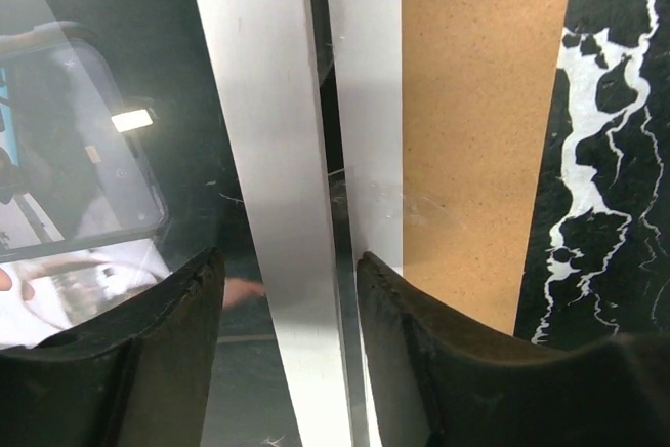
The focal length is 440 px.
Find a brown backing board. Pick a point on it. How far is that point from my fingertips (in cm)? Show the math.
Where the fingertips would meet: pixel (288, 258), depth ≈ 14.9 cm
Brown backing board: pixel (483, 1), depth ≈ 10.2 cm
Ahead = object depth - fingertip depth = 10.2 - 14.9 = -4.7 cm
Right of the fingertips ≈ 4.6 cm
Down from the fingertips ≈ -6.5 cm
Straight-line distance = √(ahead² + right² + down²) = √((-4.7)² + 4.6² + (-6.5)²) = 9.2 cm
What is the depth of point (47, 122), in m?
0.133
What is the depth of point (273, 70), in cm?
10.7
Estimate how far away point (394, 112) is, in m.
0.119
